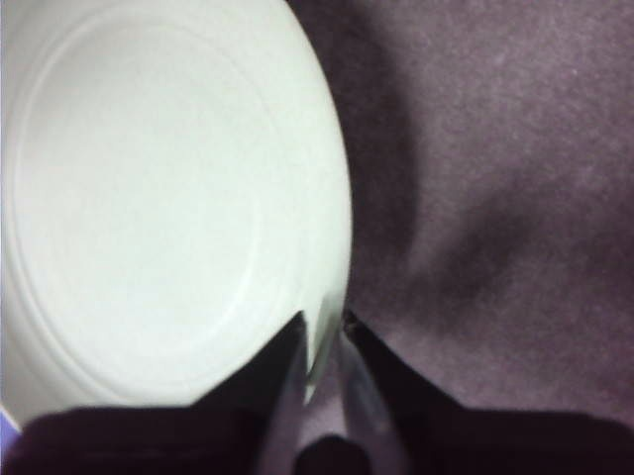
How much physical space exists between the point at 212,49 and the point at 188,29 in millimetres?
12

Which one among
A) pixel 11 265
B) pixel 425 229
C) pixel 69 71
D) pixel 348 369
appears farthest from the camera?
pixel 11 265

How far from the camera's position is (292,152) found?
137 millimetres

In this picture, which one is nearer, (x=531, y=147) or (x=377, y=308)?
(x=531, y=147)

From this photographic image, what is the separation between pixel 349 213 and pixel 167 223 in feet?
0.25

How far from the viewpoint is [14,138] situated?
0.642 feet

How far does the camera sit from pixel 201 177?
157 mm

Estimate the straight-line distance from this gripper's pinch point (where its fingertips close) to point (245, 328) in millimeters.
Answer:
36

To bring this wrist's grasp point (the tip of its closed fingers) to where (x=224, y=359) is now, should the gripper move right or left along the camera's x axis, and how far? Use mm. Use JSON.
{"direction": "left", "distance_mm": 36}

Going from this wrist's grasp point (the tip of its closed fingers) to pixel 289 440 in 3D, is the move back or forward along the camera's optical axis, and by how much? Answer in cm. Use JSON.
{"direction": "back", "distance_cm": 3.1}

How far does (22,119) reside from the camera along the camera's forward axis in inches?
7.56

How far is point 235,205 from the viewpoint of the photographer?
15.2 centimetres

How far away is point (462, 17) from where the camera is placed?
0.12 metres

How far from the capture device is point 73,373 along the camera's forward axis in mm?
194

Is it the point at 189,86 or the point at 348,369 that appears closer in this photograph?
the point at 348,369

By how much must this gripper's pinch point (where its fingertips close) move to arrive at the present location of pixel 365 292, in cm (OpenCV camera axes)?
(1.3, -0.8, 0.6)

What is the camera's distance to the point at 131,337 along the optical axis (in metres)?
0.18

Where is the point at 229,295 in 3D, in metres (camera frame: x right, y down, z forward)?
(-0.034, 0.021, 0.157)

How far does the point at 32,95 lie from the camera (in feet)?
0.61

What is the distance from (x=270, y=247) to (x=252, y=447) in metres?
0.09

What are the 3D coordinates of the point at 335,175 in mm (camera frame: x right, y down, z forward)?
(3, -17, 128)

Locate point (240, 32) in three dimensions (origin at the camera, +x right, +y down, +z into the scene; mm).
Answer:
(-26, -62, 136)

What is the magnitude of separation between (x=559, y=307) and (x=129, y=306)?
154 millimetres

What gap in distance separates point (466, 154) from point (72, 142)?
0.15m

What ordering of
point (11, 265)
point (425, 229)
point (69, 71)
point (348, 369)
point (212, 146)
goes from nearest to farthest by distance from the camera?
point (348, 369), point (425, 229), point (212, 146), point (69, 71), point (11, 265)

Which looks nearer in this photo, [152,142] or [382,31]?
[382,31]
